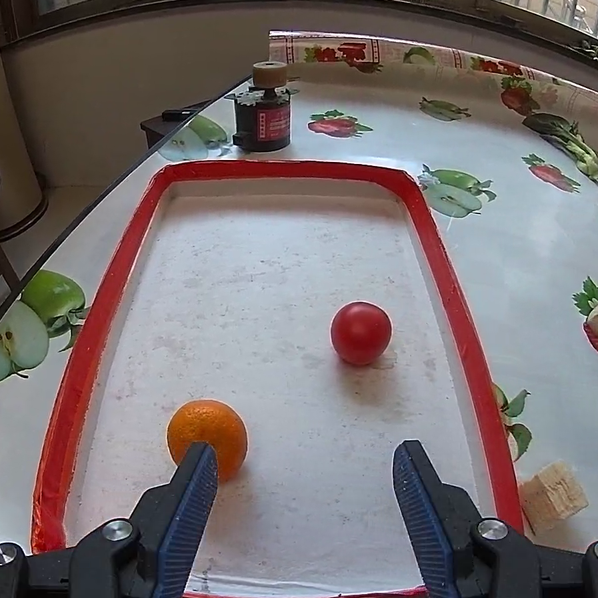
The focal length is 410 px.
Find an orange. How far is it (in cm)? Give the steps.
Location: (211, 423)
Edges: (171, 420), (246, 452)
Span in pixels = √((246 − 171)² + (452 − 420)²) = 82 px
True span ≈ 3.5 cm
Distance from the camera = focal length × true span ÷ span in pixels = 410 × 3.5 ÷ 82 = 17.5 cm
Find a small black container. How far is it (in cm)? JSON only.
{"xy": [263, 109], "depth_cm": 35.3}
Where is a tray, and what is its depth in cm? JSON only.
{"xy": [233, 266], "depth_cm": 26.9}
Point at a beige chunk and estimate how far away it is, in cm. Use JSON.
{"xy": [552, 495], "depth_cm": 15.6}
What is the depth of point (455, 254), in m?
0.29
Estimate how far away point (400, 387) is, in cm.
21.6
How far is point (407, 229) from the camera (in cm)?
30.4
